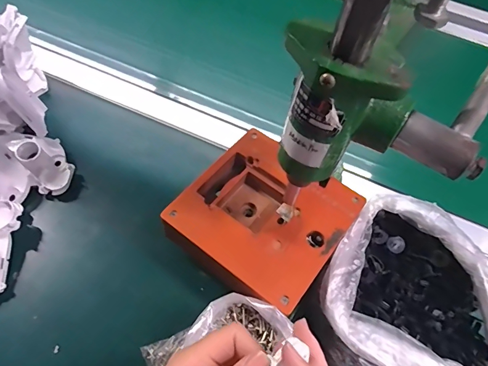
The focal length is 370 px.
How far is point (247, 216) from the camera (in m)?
0.356
